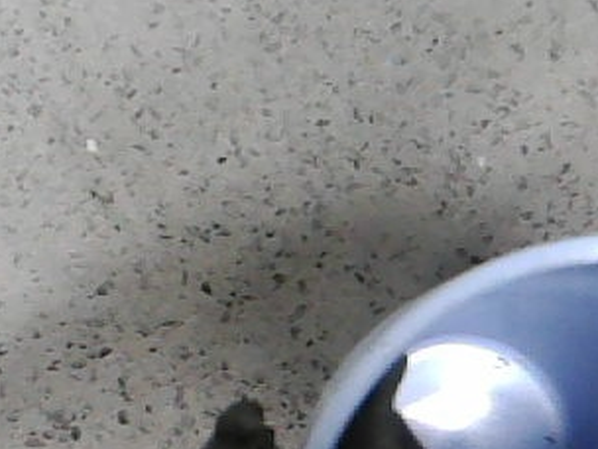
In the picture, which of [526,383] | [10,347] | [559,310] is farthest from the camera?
[10,347]

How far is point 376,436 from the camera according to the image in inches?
4.17

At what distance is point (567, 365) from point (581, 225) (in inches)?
2.04

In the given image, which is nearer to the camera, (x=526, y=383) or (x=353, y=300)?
(x=526, y=383)

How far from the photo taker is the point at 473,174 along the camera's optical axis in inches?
8.69

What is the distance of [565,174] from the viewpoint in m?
0.220

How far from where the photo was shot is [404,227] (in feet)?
0.717

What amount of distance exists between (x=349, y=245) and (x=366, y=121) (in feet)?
0.097

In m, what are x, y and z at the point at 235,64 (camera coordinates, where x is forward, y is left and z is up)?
(0.227, 0.015, 0.037)

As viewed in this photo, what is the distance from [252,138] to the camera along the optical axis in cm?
22.3

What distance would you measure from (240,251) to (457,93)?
62mm

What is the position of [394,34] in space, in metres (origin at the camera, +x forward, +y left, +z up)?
(0.228, -0.022, 0.045)

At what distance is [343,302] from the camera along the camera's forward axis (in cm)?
21.5

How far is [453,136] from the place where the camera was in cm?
22.3

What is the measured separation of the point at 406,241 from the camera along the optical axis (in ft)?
0.715

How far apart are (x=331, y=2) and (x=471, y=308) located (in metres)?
0.092

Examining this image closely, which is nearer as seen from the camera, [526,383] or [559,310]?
[559,310]

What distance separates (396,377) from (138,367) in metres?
0.105

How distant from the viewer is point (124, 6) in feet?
0.755

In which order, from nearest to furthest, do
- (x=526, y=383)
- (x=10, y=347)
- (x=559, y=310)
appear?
(x=559, y=310), (x=526, y=383), (x=10, y=347)

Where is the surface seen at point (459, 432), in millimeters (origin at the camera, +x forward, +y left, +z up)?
(190, -32, -41)

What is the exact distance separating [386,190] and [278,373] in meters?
0.048
